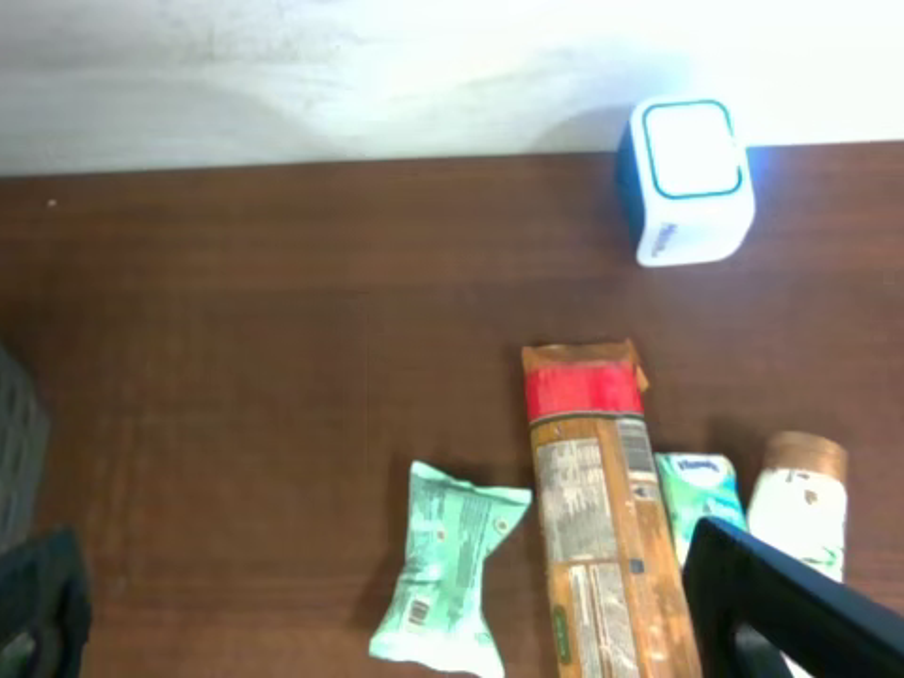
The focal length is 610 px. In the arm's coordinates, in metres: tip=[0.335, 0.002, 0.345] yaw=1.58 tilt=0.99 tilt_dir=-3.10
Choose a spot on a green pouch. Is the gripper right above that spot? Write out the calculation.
Green pouch: pixel (449, 564)
Where the gripper would land: (416, 663)
Error right in the picture ≈ 0.023 m
Error up in the picture ≈ 0.057 m
Picture right, in the arm's axes = (cos(yaw), sin(yaw)) = (cos(1.58), sin(1.58)) = (-0.009, 1.000)
Picture up, in the arm's axes = (-sin(yaw), cos(yaw)) = (-1.000, -0.009)
Move = error right × picture right + error up × picture up = 0.023 × (-0.009, 1.000) + 0.057 × (-1.000, -0.009) = (-0.057, 0.022) m
Target = tip + move = (0.335, 0.002) + (-0.057, 0.022) = (0.278, 0.024) m
Length of the move = √((-0.057)² + 0.022²) = 0.061 m
Lined up (within 0.02 m)? 0.061 ≥ 0.02, so no
